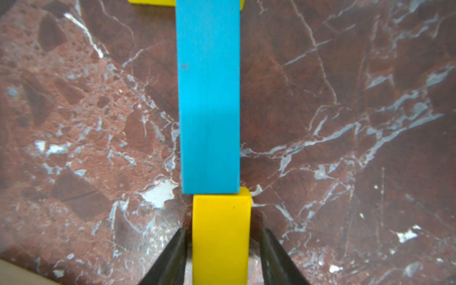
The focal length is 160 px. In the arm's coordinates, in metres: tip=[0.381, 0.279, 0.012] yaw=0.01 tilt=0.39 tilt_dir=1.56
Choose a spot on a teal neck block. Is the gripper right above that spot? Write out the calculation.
Teal neck block: pixel (209, 99)
Going straight down, the gripper lands at: (224, 234)
Error right in the image ≈ -0.008 m
Error up in the image ≈ 0.071 m
Image right, in the arm's axes = (cos(yaw), sin(yaw)) = (cos(0.01), sin(0.01)) = (1.000, 0.010)
Image up, in the arm's axes = (-sin(yaw), cos(yaw)) = (-0.010, 1.000)
Move = error right × image right + error up × image up = -0.008 × (1.000, 0.010) + 0.071 × (-0.010, 1.000) = (-0.009, 0.071) m
Target = tip + move = (0.381, 0.279) + (-0.009, 0.071) = (0.372, 0.350) m
Length of the move = √((-0.009)² + 0.071²) = 0.072 m
Lined up (within 0.02 m)? 0.072 ≥ 0.02, so no
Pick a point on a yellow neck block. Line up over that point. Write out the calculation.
Yellow neck block: pixel (221, 211)
Going straight down, the gripper lands at: (224, 234)
Error right in the image ≈ -0.002 m
Error up in the image ≈ 0.018 m
Image right, in the arm's axes = (cos(yaw), sin(yaw)) = (cos(0.01), sin(0.01)) = (1.000, 0.010)
Image up, in the arm's axes = (-sin(yaw), cos(yaw)) = (-0.010, 1.000)
Move = error right × image right + error up × image up = -0.002 × (1.000, 0.010) + 0.018 × (-0.010, 1.000) = (-0.002, 0.018) m
Target = tip + move = (0.381, 0.279) + (-0.002, 0.018) = (0.379, 0.297) m
Length of the move = √((-0.002)² + 0.018²) = 0.018 m
Already lined up (within 0.02 m)? 0.018 < 0.02, so yes
